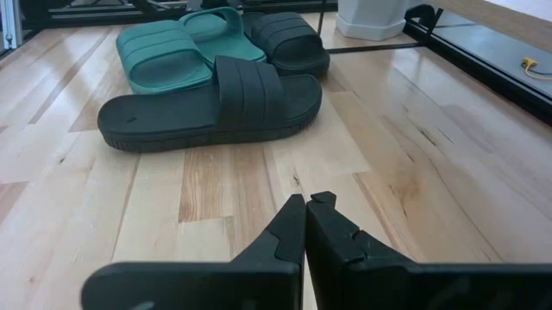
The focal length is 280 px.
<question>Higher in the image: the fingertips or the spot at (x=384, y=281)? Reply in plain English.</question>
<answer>The fingertips are higher in the image.</answer>
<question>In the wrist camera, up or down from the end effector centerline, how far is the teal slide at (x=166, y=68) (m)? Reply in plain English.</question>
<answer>The vertical component of the teal slide at (x=166, y=68)'s offset from the gripper axis, in the wrist image, is 0.035 meters up.</answer>
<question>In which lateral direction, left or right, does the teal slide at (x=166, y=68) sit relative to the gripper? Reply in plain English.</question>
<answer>To line up with the teal slide at (x=166, y=68), the gripper must shift left.</answer>
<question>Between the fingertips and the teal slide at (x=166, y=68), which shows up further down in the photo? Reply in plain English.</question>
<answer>In the photo, the fingertips appear further down.</answer>
